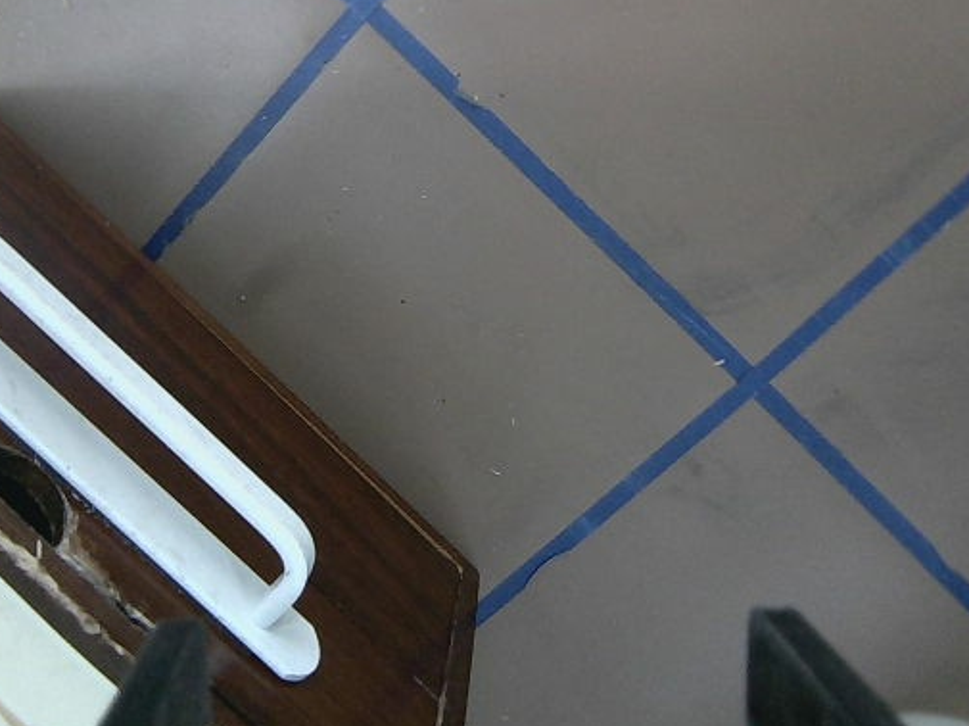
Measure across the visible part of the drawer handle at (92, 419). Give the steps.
True size: about 3.9 cm
Edges: (49, 466), (139, 369)
Apparent size = sqrt((139 - 49)^2 + (466 - 369)^2) = 132 px
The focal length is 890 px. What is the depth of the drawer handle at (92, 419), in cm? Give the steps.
Distance from the camera = focal length * true size / apparent size = 890 * 3.9 / 132 = 26.3 cm
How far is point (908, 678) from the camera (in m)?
0.421
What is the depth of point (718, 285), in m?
0.396
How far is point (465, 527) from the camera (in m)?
0.437
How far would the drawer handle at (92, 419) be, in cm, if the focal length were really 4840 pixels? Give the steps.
Distance from the camera = focal length * true size / apparent size = 4840 * 3.9 / 132 = 143.0 cm
